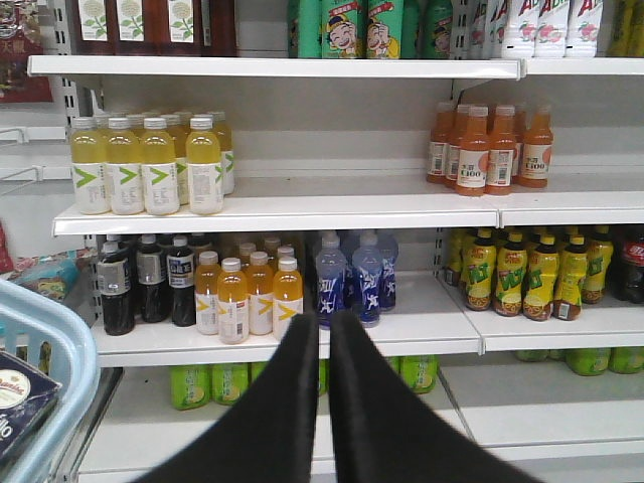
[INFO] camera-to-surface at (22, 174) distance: 1.235 m.
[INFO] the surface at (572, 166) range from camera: 1.333 m.
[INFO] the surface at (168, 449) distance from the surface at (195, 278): 0.344 m.
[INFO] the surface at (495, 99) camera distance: 1.242 m.
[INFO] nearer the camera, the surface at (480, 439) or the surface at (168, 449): The surface at (168, 449).
